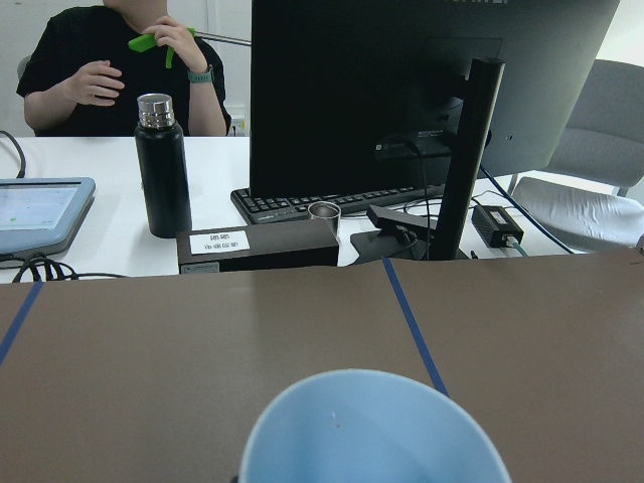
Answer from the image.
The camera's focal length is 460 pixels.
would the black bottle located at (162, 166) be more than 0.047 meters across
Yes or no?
yes
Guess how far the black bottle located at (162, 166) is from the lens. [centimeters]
70.4 centimeters
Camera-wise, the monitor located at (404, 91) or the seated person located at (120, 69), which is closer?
the monitor
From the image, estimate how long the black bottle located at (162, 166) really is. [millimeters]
230 millimeters
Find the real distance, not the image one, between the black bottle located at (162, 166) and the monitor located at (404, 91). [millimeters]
372 millimeters
